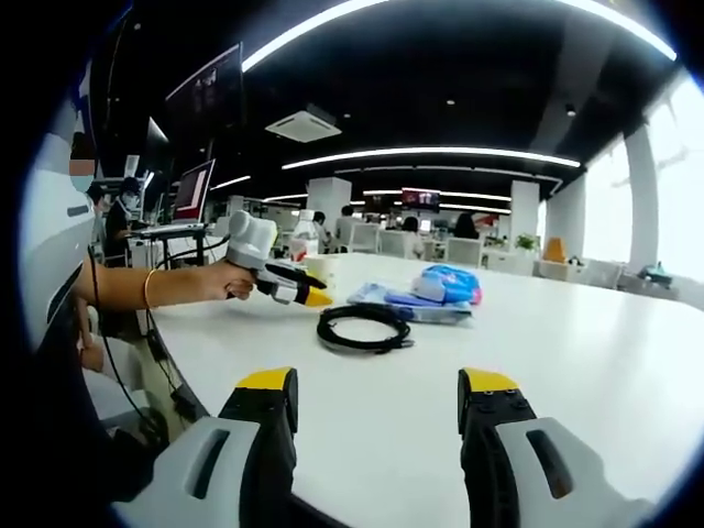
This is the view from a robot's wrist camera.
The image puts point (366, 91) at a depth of 2308 millimeters.
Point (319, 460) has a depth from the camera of 111 millimeters.
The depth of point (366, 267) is 905 millimeters.
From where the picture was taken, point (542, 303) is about 522 millimeters away.
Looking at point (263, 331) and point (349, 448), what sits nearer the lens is point (349, 448).
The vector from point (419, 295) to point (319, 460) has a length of 384 millimeters.
